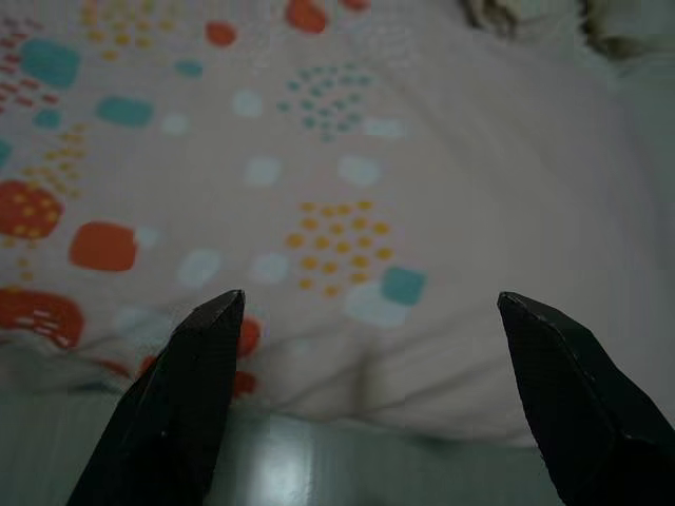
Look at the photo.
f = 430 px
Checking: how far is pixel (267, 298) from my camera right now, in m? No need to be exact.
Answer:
0.24 m
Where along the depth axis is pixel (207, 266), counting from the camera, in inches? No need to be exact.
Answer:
9 in
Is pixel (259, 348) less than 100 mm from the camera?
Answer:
No
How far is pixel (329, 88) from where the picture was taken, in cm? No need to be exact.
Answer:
29 cm
